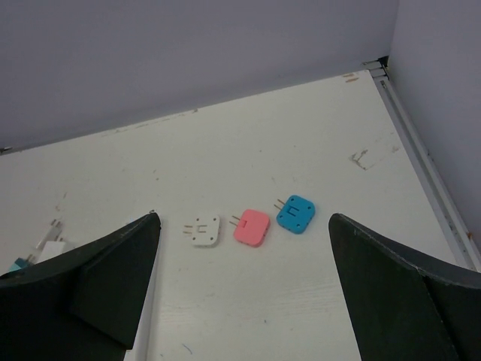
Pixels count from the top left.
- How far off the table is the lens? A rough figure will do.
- ~51cm.
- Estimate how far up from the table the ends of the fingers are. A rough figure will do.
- ~38cm.
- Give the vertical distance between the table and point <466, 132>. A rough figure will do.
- ~9cm.
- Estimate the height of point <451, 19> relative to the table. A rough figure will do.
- ~20cm.
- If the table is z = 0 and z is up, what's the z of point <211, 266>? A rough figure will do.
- ~0cm.
